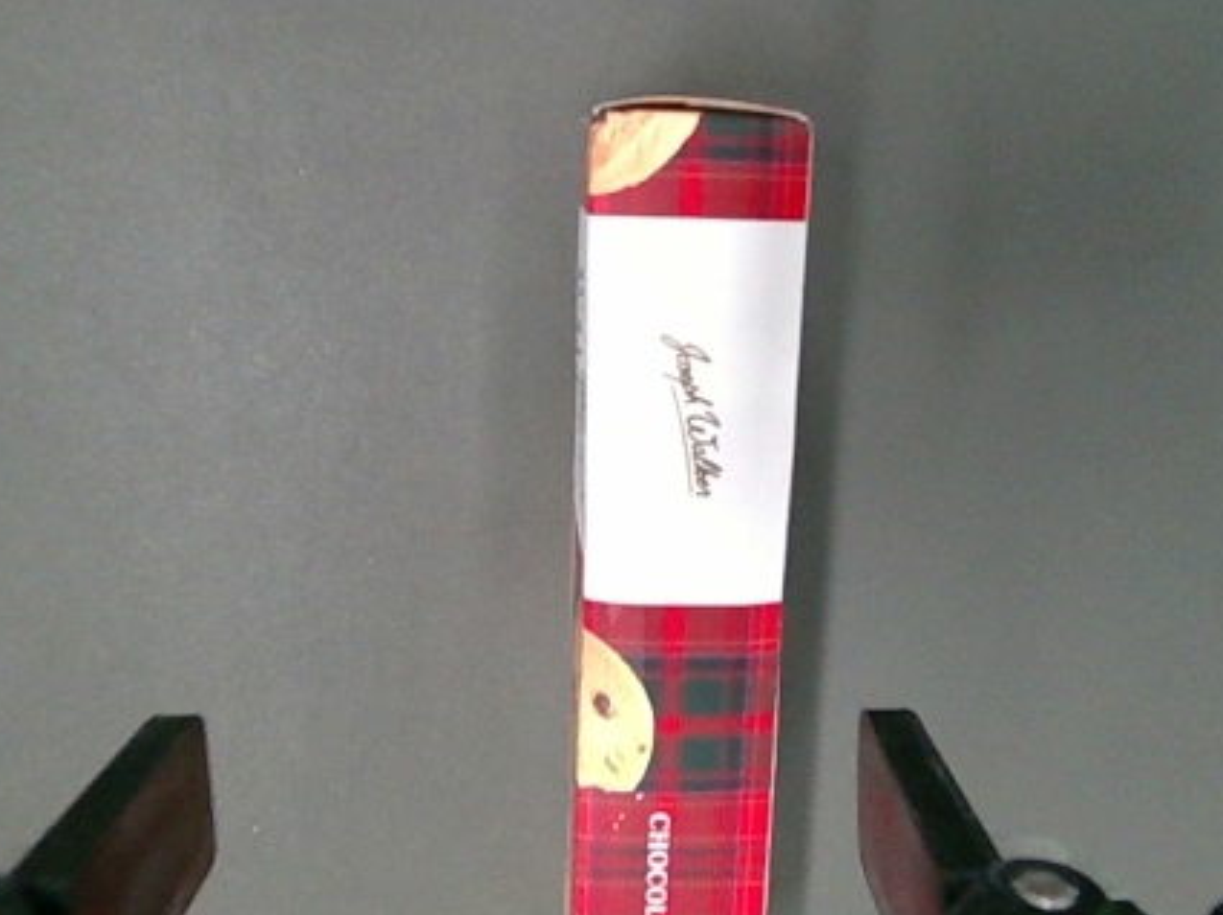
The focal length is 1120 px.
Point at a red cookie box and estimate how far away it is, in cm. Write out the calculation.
Location: (689, 574)
Endpoints: (580, 562), (784, 574)
Size in the image = sqrt((784 - 580)^2 + (574 - 562)^2) = 204 px
True size ≈ 3.9 cm
Depth = focal length * true size / size in the image = 1120 * 3.9 / 204 = 21.4 cm
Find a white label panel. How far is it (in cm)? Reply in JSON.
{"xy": [683, 410], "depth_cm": 20.4}
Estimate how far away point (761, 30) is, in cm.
27.2
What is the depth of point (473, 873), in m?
0.310
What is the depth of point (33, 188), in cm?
27.2
